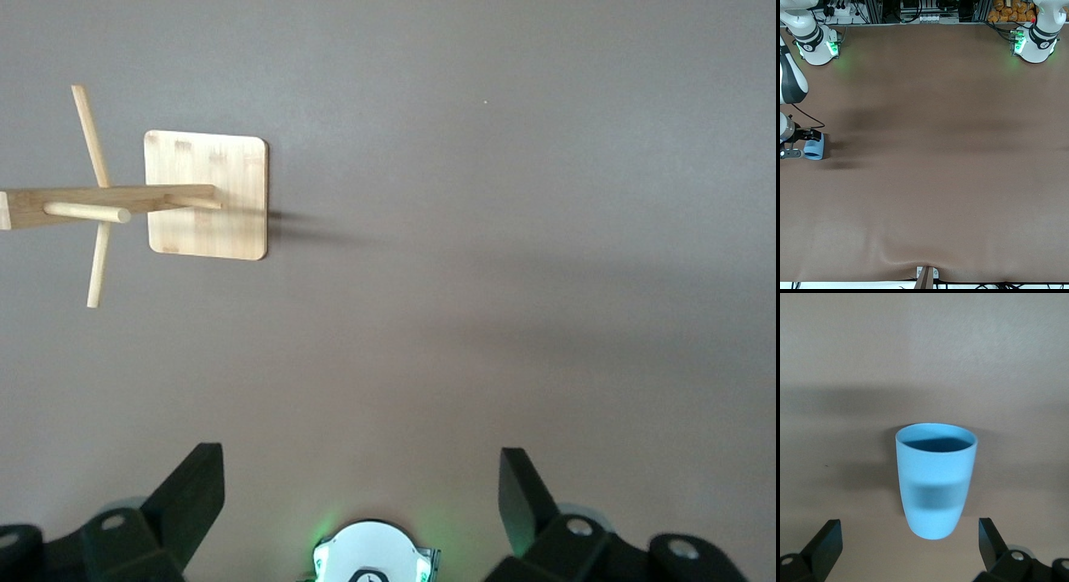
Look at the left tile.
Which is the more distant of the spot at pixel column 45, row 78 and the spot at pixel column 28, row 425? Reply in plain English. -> Of the spot at pixel column 45, row 78 and the spot at pixel column 28, row 425, the one sitting further away is the spot at pixel column 28, row 425.
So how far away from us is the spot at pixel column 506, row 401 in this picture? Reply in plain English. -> The image puts the spot at pixel column 506, row 401 at a depth of 0.682m.
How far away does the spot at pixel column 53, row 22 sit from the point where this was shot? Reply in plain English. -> The camera is separated from the spot at pixel column 53, row 22 by 0.586m.
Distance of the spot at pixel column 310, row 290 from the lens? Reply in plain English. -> Measured from the camera, the spot at pixel column 310, row 290 is 0.655m away.
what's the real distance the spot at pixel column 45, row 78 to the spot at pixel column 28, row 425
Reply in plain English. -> The spot at pixel column 28, row 425 lies at a distance from the spot at pixel column 45, row 78 of about 0.516m.
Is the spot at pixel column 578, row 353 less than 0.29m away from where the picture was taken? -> No.
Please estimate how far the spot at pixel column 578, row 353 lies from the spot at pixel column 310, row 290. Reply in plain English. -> The Euclidean distance from the spot at pixel column 578, row 353 to the spot at pixel column 310, row 290 measures 0.386m.
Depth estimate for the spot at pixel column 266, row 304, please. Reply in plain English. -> The distance from the camera to the spot at pixel column 266, row 304 is 0.663m.
